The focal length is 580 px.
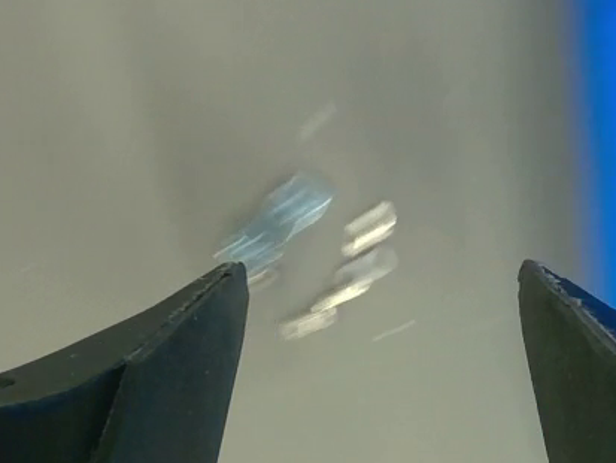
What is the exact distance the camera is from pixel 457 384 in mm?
286

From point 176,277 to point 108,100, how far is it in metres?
0.082

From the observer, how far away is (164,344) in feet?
0.325

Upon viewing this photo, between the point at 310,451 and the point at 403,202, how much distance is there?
12.7 centimetres

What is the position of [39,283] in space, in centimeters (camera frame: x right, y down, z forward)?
(-11.6, 2.2, 26.8)

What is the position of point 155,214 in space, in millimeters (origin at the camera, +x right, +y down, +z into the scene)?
(-66, -8, 267)

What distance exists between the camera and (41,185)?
26.3 centimetres

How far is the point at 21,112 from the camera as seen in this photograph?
259 mm

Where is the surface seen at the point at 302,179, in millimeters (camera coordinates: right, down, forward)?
(-2, -24, 268)

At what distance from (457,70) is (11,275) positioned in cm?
21.8

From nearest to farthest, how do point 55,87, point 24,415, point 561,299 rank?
point 24,415 → point 561,299 → point 55,87

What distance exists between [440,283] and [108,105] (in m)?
0.171

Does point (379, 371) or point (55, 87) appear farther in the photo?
point (379, 371)

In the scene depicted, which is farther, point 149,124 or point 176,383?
point 149,124

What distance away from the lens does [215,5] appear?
25.7cm

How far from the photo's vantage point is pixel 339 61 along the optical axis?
26.3 cm

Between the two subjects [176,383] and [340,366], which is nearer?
[176,383]

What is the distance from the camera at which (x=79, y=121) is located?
0.260 m

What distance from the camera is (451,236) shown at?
0.905 ft

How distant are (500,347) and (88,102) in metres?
0.222

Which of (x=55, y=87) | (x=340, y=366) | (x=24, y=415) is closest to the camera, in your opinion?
(x=24, y=415)

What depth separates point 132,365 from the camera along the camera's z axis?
0.088m

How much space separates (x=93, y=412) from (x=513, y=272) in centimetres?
24.0
